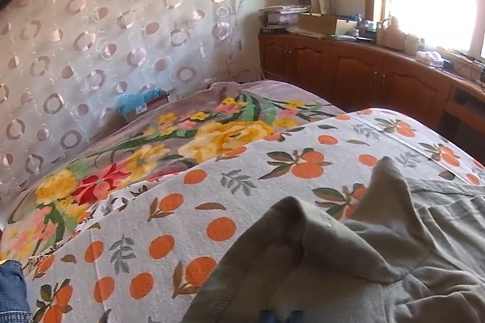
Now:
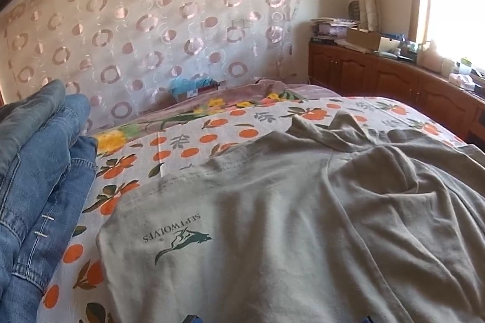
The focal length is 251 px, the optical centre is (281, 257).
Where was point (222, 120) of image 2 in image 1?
[174, 198]
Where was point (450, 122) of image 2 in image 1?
[423, 103]
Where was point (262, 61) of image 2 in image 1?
[211, 61]
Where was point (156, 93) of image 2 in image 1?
[104, 114]
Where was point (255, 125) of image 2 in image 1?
[227, 206]
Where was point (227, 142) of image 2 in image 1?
[192, 256]
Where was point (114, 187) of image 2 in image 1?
out of view
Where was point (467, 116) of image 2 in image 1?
[441, 96]
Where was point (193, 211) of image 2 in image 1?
out of view
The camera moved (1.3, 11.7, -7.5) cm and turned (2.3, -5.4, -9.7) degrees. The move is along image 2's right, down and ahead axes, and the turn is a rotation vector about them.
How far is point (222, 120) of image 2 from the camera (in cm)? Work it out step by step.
Same point in image 1: (174, 198)
Lens distortion: too large to triangulate
Depth ≈ 27.3 cm
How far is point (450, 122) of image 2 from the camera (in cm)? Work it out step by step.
Same point in image 1: (423, 103)
Lens distortion: too large to triangulate
Depth ≈ 95.5 cm
